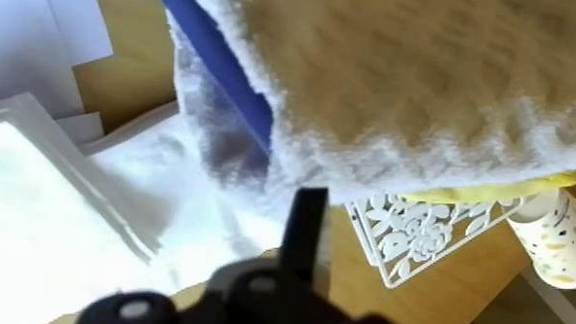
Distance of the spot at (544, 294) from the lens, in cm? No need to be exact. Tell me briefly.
About 143 centimetres from the camera.

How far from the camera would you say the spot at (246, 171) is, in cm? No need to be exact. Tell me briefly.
The depth is 23 centimetres.

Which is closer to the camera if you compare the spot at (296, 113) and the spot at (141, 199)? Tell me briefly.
Going with the spot at (296, 113).

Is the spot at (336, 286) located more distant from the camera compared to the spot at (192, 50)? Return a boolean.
true

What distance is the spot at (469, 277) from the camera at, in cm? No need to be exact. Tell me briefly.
That's 75 centimetres.

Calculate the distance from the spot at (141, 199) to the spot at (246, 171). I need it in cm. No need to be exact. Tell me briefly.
roughly 28 centimetres

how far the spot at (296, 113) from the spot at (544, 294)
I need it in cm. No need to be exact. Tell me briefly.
Close to 138 centimetres.

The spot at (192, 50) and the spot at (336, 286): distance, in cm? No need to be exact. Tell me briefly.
Looks like 43 centimetres.

